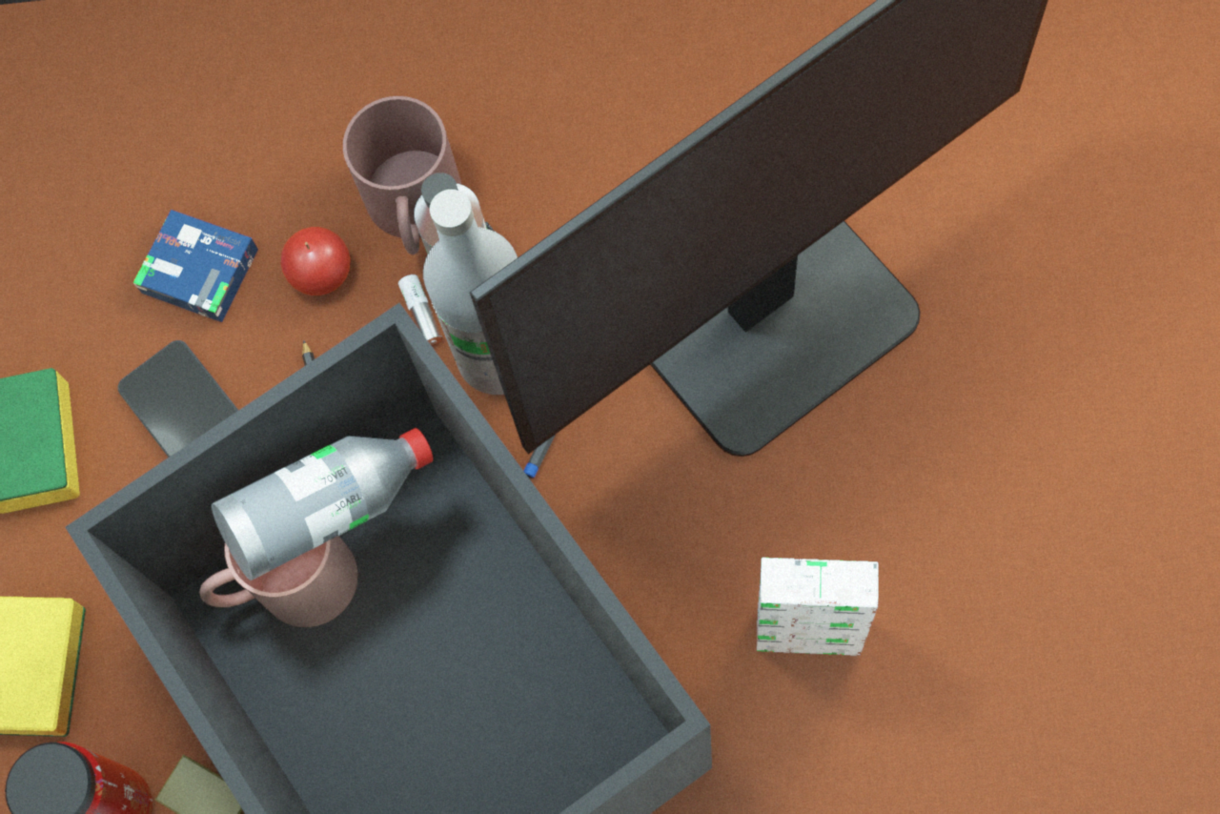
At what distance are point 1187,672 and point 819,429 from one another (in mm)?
362

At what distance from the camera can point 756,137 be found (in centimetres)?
121.1

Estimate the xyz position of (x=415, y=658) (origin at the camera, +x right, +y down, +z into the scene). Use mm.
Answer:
(-164, 211, 1507)

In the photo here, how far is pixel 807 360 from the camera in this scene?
5.137ft

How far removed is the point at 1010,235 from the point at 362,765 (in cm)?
73.0

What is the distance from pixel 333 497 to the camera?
4.512 feet

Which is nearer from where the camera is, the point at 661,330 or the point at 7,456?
the point at 661,330

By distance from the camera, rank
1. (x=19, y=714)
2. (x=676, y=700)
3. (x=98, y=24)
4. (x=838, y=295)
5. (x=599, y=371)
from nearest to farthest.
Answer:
(x=676, y=700)
(x=599, y=371)
(x=19, y=714)
(x=838, y=295)
(x=98, y=24)

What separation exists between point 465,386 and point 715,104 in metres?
0.355

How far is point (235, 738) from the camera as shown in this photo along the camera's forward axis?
53.30 inches

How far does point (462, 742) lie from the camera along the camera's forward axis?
148.1 centimetres

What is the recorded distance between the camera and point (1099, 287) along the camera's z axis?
1583 millimetres

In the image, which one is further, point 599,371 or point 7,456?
point 7,456

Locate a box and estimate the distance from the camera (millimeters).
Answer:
(195, 265), 1613 millimeters

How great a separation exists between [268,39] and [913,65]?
27.46 inches

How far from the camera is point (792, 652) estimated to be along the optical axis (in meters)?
1.491

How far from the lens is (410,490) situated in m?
1.556

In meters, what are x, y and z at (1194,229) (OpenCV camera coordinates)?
(0.520, -0.158, 1.595)
